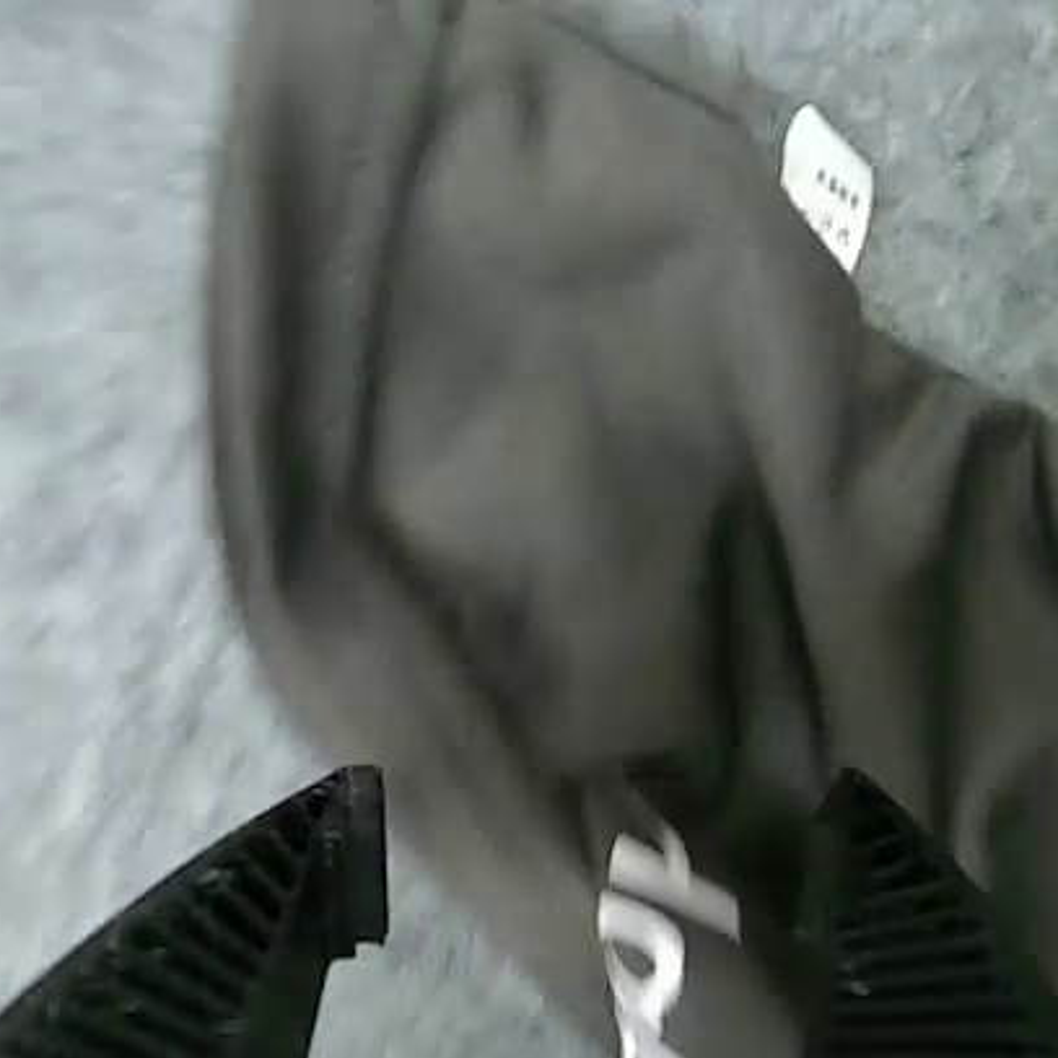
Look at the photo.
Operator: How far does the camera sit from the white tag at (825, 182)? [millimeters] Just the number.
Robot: 134
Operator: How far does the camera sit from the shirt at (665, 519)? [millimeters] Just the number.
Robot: 139
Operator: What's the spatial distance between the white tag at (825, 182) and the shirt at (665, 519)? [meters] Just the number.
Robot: 0.04
